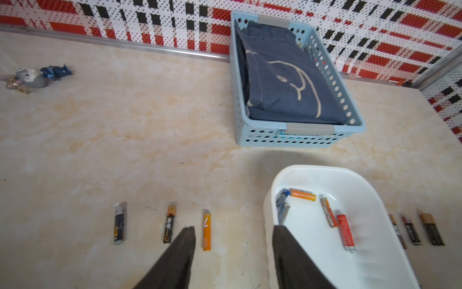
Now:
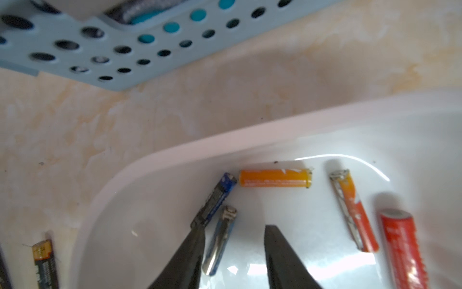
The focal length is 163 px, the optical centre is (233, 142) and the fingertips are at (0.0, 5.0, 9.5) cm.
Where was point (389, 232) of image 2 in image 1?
[340, 219]
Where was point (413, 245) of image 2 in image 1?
[347, 223]
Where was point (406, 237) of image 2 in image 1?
[345, 221]
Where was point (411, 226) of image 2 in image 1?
[345, 218]
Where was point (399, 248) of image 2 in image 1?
[343, 225]
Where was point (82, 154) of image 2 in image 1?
[211, 165]
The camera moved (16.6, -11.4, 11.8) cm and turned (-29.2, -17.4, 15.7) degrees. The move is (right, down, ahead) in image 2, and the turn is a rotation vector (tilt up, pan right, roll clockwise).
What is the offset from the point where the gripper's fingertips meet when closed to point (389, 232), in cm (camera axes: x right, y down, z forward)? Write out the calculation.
Match in image 1: (340, 219)
Lens distortion: small
Corrected for the turn = (340, 219) rotated by (29.2, 17.4, -15.7) degrees = (430, 94)
Shift in y = 94 - 232 = -138 px
Pixels from centre = 94 - 142 = -48 px
Depth = (focal length · move down - pixels from centre · move ahead) / shift = (163 · (-11.4) - (-48) · 11.8) / (-138) = (-1858.2 - (-566.4)) / (-138) = -1291.8 / (-138) = 9.4 cm
Right of the camera ≈ 9.0 cm
Down from the camera ≈ 4.8 cm
From the fingertips = (right, down, depth) - fingertips = (9.0, 4.8, 9.4) - (0.0, 5.0, 9.5) = (9.0, -0.2, -0.1) cm
Between the fingers? no
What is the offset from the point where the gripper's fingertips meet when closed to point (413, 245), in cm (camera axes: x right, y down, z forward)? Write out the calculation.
Match in image 1: (347, 223)
Lens distortion: small
Corrected for the turn = (347, 223) rotated by (29.2, 17.4, -15.7) degrees = (441, 96)
Shift in y = 96 - 245 = -149 px
Pixels from centre = 96 - 142 = -46 px
Depth = (focal length · move down - pixels from centre · move ahead) / shift = (163 · (-11.4) - (-46) · 11.8) / (-149) = (-1858.2 - (-542.8)) / (-149) = -1315.4 / (-149) = 8.8 cm
Right of the camera ≈ 9.8 cm
Down from the camera ≈ 5.2 cm
From the fingertips = (right, down, depth) - fingertips = (9.8, 5.2, 8.8) - (0.0, 5.0, 9.5) = (9.8, 0.2, -0.7) cm
Between the fingers? no
